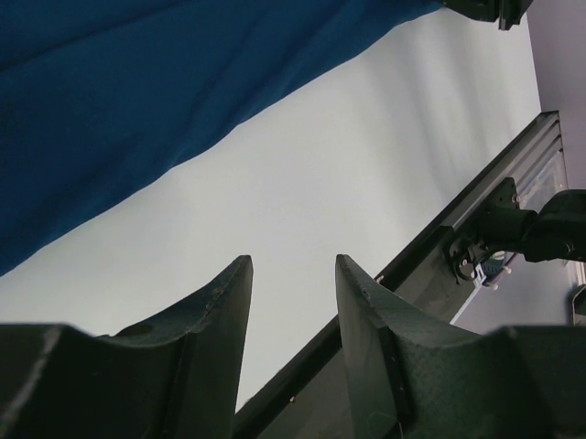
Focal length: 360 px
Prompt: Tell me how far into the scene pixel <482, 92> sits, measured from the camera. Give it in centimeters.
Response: Roughly 51.2 centimeters.

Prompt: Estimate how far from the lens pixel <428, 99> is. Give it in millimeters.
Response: The camera is 445 millimeters from pixel <428, 99>.

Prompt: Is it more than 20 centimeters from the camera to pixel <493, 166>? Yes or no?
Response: Yes

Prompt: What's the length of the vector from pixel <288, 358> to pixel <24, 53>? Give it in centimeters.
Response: ~31.9 centimeters

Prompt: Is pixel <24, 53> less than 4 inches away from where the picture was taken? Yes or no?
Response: No

